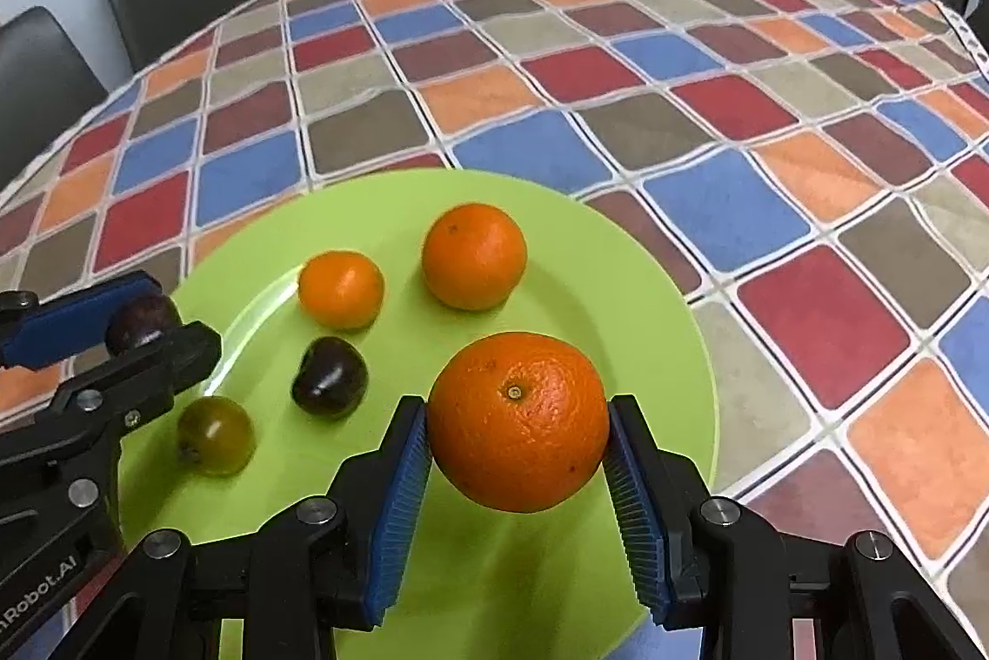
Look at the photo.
Ignore everything else; how wide is the orange fruit near [516, 409]? Spell it out.
Four centimetres.

Checking: how far is the green fruit near [216, 441] from the orange fruit near [516, 409]? Spell it out.
Twelve centimetres.

From the camera, how far is the orange fruit near [516, 409]? Spell it out.
Ten centimetres.

